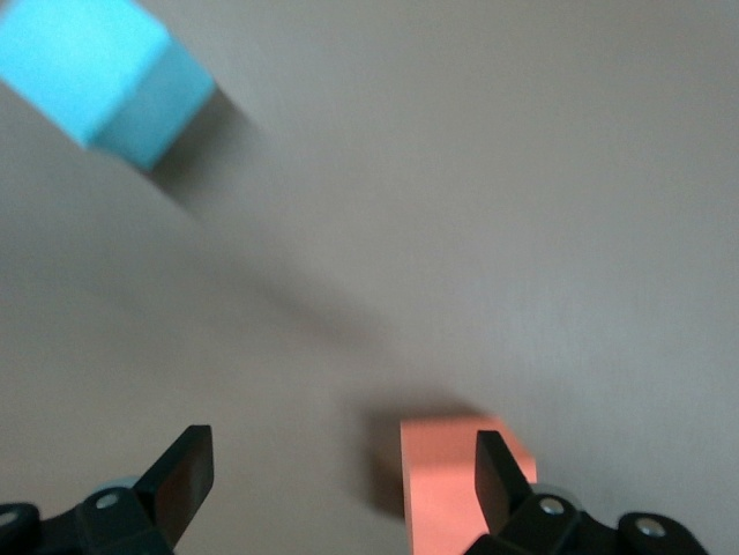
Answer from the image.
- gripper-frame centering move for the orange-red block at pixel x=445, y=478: right by 43 millimetres; down by 30 millimetres
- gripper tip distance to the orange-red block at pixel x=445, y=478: 63 millimetres
